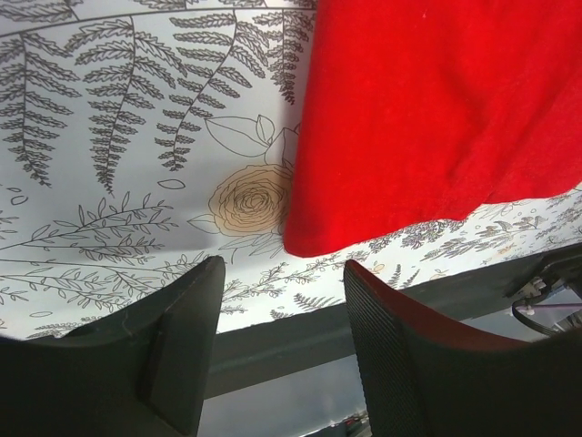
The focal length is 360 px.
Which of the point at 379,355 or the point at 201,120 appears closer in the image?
the point at 379,355

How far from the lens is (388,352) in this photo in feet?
0.26

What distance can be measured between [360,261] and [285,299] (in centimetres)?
5.2

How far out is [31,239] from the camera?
0.12 metres

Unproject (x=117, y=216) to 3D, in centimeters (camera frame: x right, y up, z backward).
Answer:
(-6.0, 0.2, -12.7)

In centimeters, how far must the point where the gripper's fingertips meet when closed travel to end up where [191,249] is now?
4.0

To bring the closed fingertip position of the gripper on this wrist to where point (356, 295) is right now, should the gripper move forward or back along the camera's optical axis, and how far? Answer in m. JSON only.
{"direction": "back", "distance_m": 0.036}

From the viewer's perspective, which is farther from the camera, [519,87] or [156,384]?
[519,87]

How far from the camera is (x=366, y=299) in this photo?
99mm

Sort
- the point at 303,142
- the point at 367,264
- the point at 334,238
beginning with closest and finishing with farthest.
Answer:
the point at 303,142, the point at 334,238, the point at 367,264

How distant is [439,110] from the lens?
13.3 centimetres

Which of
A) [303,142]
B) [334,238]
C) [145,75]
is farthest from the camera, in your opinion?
[334,238]

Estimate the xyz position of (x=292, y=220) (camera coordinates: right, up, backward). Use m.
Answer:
(0.004, 0.000, -0.153)

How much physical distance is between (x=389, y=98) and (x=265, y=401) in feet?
1.18

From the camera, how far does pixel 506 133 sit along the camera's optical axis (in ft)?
0.52

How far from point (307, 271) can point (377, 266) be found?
5.3 cm

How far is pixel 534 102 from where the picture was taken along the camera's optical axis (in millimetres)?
148

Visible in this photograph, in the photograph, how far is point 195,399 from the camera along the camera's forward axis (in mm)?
102

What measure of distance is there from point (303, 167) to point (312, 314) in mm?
147

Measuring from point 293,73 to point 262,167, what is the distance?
0.04 m

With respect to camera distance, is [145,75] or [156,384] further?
[145,75]

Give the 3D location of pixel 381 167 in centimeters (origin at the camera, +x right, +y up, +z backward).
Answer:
(4.0, 2.2, -14.6)

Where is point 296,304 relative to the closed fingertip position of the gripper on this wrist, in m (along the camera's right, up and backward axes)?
(0.009, -0.035, -0.081)

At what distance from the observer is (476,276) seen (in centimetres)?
30.9

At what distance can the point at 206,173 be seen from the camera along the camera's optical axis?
0.13 metres

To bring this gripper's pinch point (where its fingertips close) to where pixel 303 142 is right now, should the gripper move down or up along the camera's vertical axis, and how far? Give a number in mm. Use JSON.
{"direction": "up", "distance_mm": 45}

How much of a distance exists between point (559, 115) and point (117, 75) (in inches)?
7.14
